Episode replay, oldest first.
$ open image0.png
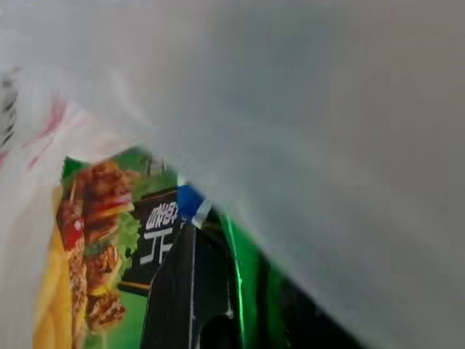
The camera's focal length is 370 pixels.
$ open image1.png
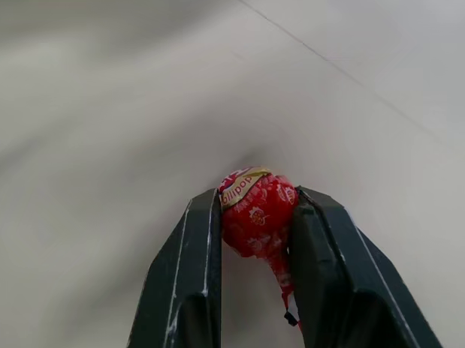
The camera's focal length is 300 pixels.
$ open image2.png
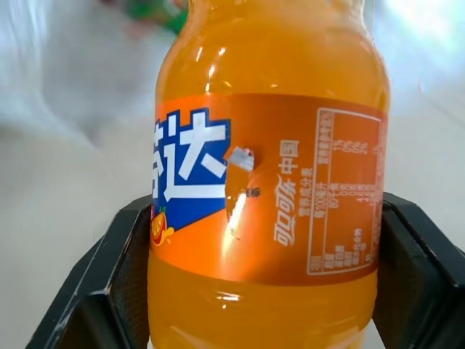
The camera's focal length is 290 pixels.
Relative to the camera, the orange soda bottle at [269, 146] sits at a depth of 2 inches.
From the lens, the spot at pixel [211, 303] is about 2 inches away.
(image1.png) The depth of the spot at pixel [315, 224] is 3 inches.
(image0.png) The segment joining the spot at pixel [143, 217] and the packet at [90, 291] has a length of 1 inch.
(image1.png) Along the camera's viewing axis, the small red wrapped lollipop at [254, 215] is 3 inches out.
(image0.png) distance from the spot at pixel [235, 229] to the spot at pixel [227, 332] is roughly 1 inch
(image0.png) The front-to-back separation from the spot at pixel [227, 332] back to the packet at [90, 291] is 2 inches.
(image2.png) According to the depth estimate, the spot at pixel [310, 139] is 2 inches from the camera.
